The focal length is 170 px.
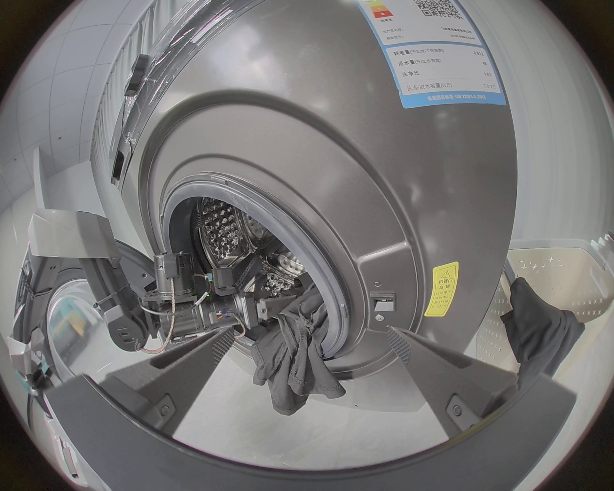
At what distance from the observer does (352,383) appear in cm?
23.2

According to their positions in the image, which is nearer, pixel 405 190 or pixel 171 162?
pixel 405 190

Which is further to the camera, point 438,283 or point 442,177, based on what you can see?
point 438,283

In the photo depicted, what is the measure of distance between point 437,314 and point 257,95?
0.684 feet

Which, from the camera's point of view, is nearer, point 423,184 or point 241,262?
point 423,184

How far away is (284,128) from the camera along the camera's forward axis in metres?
0.092

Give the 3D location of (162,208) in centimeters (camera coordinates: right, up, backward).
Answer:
(-20.3, 5.3, -18.5)

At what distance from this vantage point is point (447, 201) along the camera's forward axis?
0.244ft

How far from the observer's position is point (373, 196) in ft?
0.311

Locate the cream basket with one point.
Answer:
[563,268]

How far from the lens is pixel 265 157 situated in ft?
0.359

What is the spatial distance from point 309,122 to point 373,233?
0.081 metres

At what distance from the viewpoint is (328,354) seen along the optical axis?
8.18 inches

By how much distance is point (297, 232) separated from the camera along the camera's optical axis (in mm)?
126

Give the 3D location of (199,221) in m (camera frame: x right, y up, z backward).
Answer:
(-0.191, 0.044, -0.262)

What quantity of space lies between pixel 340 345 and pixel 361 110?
222 mm

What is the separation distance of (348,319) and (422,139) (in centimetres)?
15.7

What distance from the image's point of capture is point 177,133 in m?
0.122
